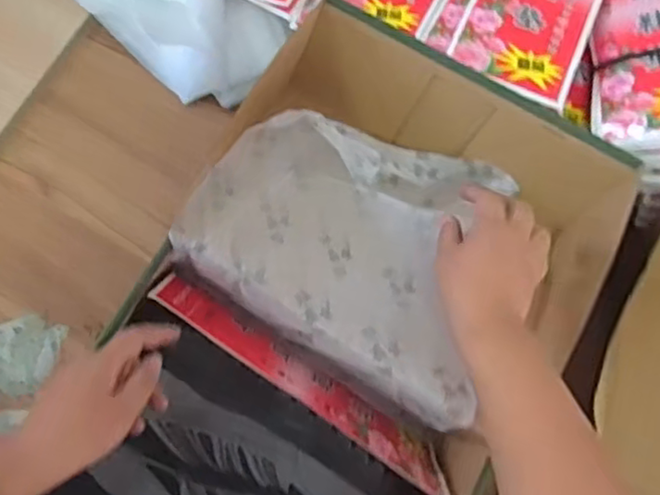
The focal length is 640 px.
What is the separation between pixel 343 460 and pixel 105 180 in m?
0.376

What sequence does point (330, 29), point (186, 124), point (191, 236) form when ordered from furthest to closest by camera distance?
1. point (186, 124)
2. point (330, 29)
3. point (191, 236)

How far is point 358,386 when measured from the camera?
2.180ft

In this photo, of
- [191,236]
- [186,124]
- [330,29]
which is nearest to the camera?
[191,236]

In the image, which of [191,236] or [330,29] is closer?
[191,236]

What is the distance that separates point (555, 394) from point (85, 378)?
306 millimetres

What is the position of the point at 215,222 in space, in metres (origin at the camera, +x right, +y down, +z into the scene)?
(-0.105, -0.024, 0.570)

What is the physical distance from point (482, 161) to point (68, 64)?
46.6cm

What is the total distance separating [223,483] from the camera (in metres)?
0.571

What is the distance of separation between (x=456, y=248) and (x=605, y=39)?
1.048 feet

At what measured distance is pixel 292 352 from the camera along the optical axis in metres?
0.635

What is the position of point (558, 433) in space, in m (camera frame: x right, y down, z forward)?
(0.128, 0.105, 0.428)

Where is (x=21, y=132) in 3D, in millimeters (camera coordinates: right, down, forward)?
(-345, -127, 662)

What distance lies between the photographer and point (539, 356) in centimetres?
45.9

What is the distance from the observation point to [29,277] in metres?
0.646

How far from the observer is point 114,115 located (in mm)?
693

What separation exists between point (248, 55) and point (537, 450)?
1.566ft

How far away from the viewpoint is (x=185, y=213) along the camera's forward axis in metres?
0.560

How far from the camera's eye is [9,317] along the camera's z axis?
2.080ft

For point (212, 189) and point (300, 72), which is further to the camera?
point (300, 72)

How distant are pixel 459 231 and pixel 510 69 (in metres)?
0.206

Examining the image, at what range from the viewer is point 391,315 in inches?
23.31

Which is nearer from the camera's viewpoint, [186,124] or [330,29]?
[330,29]
